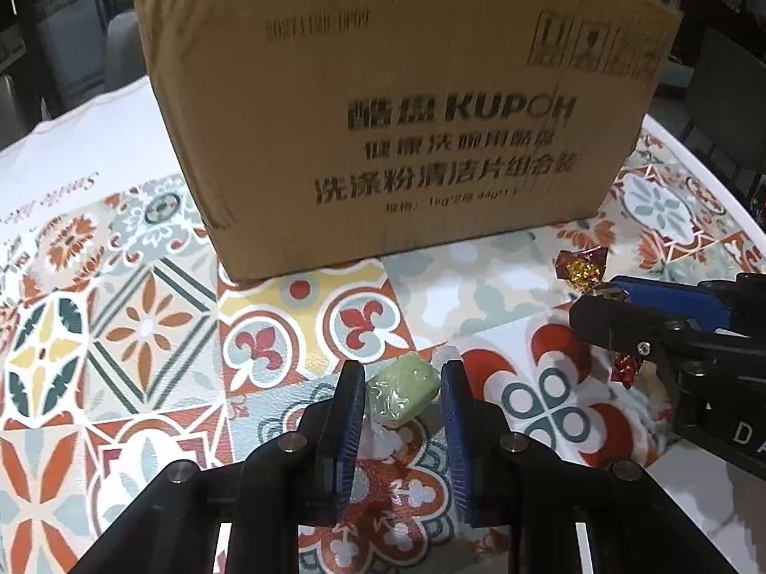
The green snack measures 1 inch across.
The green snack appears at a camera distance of 5 inches.
